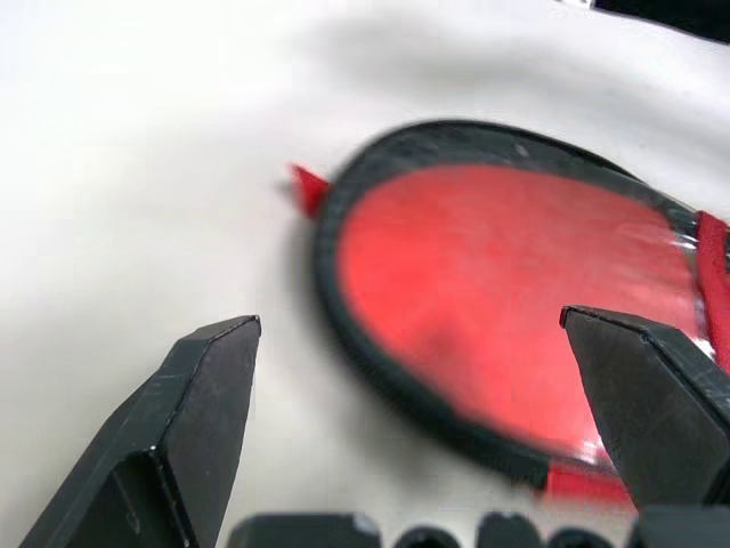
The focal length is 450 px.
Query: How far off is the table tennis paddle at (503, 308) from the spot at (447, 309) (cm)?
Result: 2.1
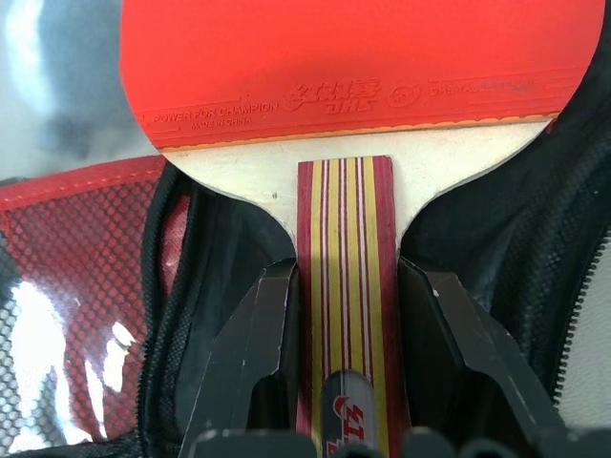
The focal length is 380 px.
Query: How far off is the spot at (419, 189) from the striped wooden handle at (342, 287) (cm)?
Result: 3.3
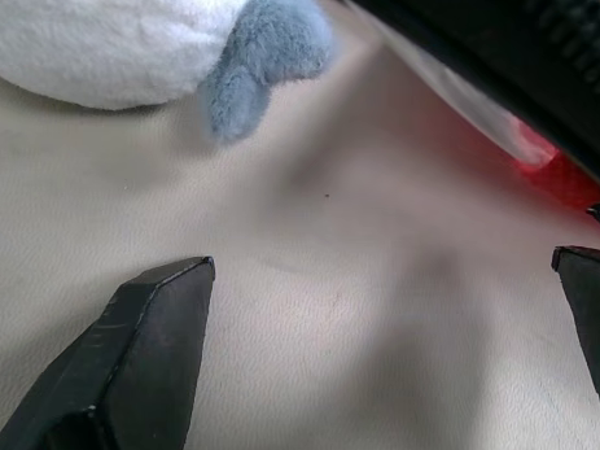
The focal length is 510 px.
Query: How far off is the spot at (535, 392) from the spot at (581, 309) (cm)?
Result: 2.9
